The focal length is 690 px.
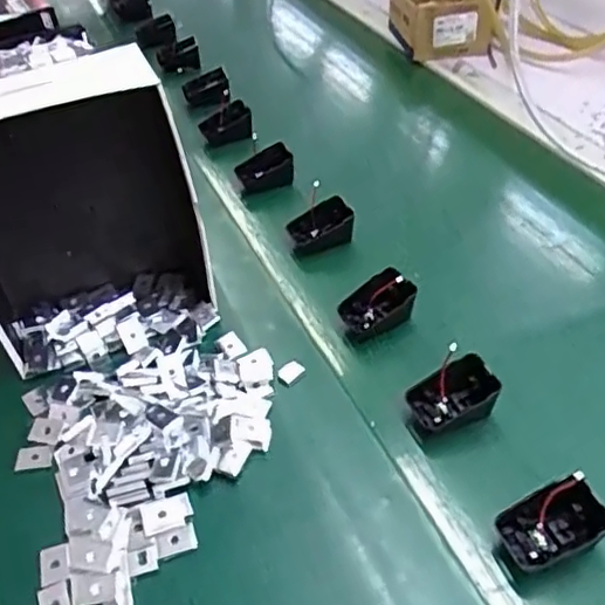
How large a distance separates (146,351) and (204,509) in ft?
0.531

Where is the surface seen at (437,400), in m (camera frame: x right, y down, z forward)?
(0.108, 0.079, 0.567)

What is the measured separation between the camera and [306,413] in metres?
0.575

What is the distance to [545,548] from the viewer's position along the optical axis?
0.479 metres

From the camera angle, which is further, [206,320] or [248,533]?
[206,320]

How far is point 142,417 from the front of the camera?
1.834 ft

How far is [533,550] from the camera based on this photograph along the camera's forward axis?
477 mm

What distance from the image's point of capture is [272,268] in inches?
28.24

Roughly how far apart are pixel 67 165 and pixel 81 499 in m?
0.284

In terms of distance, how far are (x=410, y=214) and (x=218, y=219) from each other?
0.247 metres

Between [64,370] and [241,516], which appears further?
[64,370]

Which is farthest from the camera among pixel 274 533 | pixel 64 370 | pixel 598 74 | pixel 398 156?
pixel 398 156

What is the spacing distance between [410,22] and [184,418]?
0.757 meters

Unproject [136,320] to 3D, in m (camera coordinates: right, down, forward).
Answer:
(-0.155, 0.016, 0.647)

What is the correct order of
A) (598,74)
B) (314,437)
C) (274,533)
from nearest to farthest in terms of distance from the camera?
(274,533)
(314,437)
(598,74)

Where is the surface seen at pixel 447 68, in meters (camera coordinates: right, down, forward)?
(0.219, -0.353, 1.035)

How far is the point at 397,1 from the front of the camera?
1.080 metres

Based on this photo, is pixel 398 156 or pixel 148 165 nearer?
pixel 148 165

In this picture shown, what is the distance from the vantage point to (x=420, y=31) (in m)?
1.041

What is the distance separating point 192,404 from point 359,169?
685 millimetres

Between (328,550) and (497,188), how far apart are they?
0.594 meters

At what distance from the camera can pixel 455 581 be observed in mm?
471

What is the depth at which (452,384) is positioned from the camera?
56.6cm
